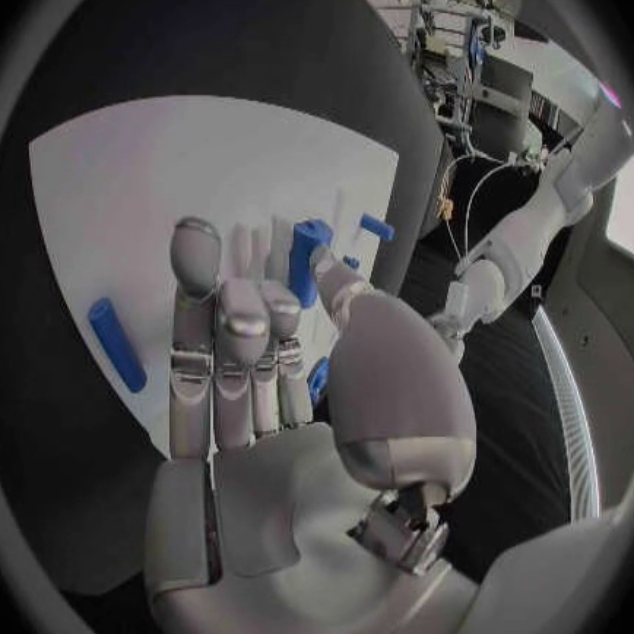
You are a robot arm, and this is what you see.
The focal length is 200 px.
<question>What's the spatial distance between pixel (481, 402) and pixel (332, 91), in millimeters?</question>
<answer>1458mm</answer>
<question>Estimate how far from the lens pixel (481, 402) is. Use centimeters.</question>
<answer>Looks like 95.3cm.</answer>
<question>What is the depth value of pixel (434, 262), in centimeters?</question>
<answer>The depth is 213.8cm.</answer>
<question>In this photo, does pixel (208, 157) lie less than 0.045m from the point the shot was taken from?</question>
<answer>No</answer>
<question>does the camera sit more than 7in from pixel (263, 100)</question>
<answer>No</answer>
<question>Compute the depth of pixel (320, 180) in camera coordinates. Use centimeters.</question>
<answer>I'd say 16.0cm.</answer>
